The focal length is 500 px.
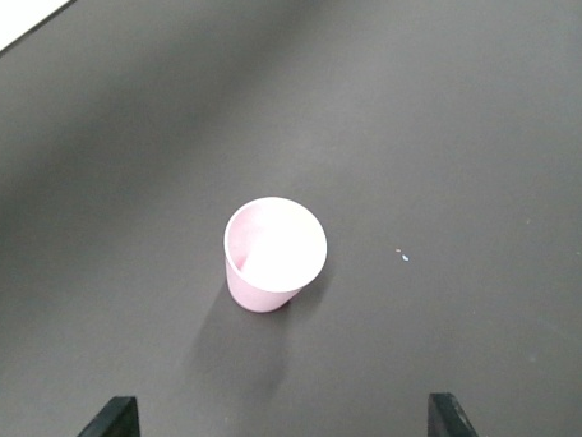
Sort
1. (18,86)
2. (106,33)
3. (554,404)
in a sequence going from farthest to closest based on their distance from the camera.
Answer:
(106,33) > (18,86) > (554,404)

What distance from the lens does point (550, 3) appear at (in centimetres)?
74.6

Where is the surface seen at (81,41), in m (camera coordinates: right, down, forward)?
(-0.211, -0.178, 0.515)

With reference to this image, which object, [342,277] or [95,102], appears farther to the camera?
[95,102]

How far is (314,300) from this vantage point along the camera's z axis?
432 millimetres

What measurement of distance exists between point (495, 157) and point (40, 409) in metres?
0.508

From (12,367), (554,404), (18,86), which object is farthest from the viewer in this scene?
(18,86)

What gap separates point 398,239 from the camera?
0.481m

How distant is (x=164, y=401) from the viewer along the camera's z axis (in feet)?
1.206

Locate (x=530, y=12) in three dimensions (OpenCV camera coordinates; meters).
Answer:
(0.354, -0.305, 0.723)

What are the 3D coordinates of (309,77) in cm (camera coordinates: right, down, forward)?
(2.1, -15.7, 56.1)

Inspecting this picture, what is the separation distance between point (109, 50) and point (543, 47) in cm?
56.9

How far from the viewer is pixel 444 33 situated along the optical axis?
0.651 metres

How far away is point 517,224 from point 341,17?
33.0cm

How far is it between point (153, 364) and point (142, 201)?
145 mm

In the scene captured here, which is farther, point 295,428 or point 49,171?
point 49,171

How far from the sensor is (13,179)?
429mm

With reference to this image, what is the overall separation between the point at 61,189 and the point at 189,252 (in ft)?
0.398

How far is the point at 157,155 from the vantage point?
18.50 inches

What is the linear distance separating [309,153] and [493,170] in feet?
0.707

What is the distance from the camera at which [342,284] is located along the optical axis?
0.445 metres

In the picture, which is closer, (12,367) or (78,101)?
(12,367)

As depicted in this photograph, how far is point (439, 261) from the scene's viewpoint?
479 millimetres
